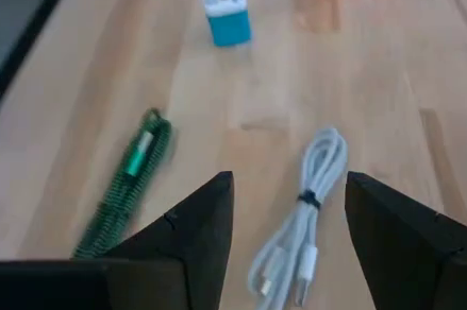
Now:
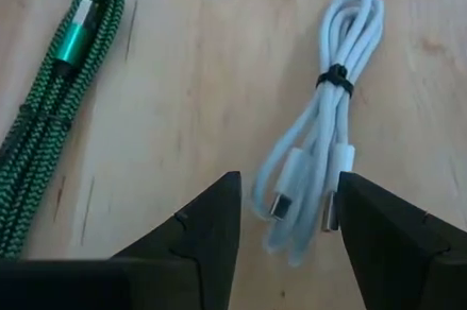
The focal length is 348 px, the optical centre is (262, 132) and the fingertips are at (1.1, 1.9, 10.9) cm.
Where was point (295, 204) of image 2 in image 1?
[275, 286]
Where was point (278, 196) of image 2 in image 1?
[264, 280]
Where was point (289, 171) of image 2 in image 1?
[273, 263]
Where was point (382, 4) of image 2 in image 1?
[345, 144]
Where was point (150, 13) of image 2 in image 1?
[187, 138]
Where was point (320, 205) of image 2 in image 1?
[291, 287]
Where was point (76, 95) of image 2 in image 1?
[134, 197]
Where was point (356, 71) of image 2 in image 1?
[324, 192]
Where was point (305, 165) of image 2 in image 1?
[284, 259]
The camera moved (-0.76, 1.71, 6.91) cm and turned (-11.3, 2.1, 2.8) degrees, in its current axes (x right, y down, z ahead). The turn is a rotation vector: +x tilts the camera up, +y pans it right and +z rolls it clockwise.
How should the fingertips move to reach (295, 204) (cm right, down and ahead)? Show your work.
In image 1: (275, 286)
Lens distortion: small
Without the rotation = (275, 286) rotated by (11.3, -2.1, -2.8) degrees = (267, 209)
Disparity in x = 267 - 295 = -28 px
Pixels from centre = 267 - 262 = 5 px
Depth = (focal length * move right - pixels from centre * move ahead) / disparity = (348 * (-0.76) - 5 * 6.91) / (-28) = (-264.48 - 34.55) / (-28) = -299.03 / (-28) = 10.7 cm
Right of the camera = (x - centre x) * depth / focal length = (295 - 262) * 10.7 / 348 = 1.0 cm
Down from the camera = (y - centre y) * depth / focal length = (204 - 132) * 10.7 / 348 = 2.2 cm
From the fingertips = (right, down, depth) - fingertips = (1.0, 2.2, 10.7) - (1.1, 1.9, 10.9) = (-0.1, 0.3, -0.2) cm
Would closing now pinch that exact spot? yes
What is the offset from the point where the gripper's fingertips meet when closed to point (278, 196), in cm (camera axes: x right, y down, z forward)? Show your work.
In image 1: (264, 280)
Lens distortion: small
Without the rotation = (264, 280) rotated by (11.3, -2.1, -2.8) degrees = (257, 204)
Disparity in x = 257 - 278 = -21 px
Pixels from centre = 257 - 262 = -5 px
Depth = (focal length * move right - pixels from centre * move ahead) / disparity = (348 * (-0.76) - (-5) * 6.91) / (-21) = (-264.48 - (-34.55)) / (-21) = -229.93 / (-21) = 10.9 cm
Right of the camera = (x - centre x) * depth / focal length = (278 - 262) * 10.9 / 348 = 0.5 cm
Down from the camera = (y - centre y) * depth / focal length = (196 - 132) * 10.9 / 348 = 2.0 cm
From the fingertips = (right, down, depth) - fingertips = (0.5, 2.0, 10.9) - (1.1, 1.9, 10.9) = (-0.6, 0.1, 0.0) cm
Would closing now pinch that exact spot? yes
